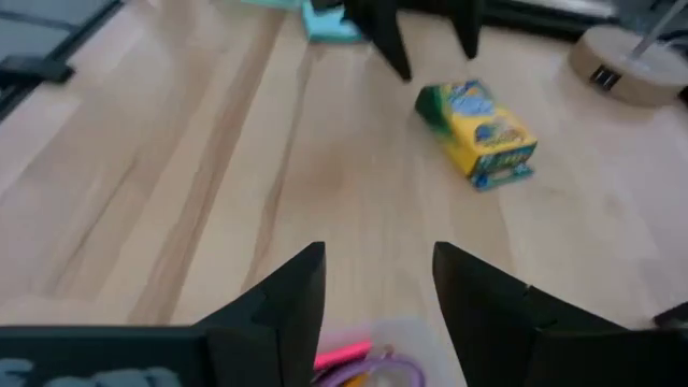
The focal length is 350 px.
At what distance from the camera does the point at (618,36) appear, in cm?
Approximately 47.2 cm.
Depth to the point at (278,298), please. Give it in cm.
About 6.9 cm.
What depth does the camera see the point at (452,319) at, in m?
The camera is 0.092 m from the point at (452,319).
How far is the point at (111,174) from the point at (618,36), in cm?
Around 62.2 cm.
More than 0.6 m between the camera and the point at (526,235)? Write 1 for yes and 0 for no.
0
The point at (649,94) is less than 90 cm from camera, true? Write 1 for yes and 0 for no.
1
